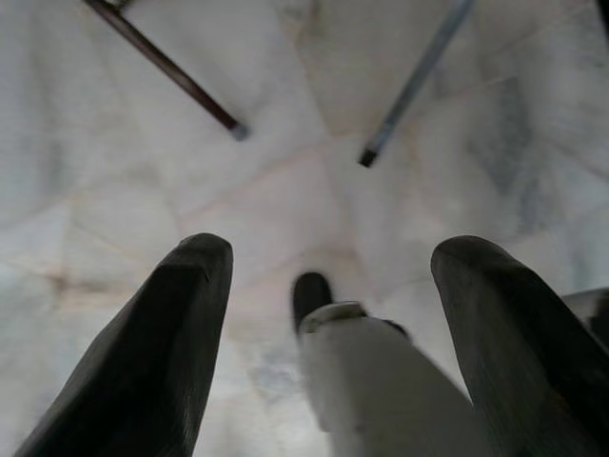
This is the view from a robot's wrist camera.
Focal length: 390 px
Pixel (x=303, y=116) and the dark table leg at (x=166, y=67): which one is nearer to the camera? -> dark table leg at (x=166, y=67)
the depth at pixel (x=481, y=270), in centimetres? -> 7.7
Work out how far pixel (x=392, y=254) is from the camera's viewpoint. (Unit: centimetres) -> 65.5
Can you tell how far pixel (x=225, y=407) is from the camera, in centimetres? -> 64.8
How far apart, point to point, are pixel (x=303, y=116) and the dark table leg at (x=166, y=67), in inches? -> 8.7
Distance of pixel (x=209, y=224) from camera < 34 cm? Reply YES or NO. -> NO
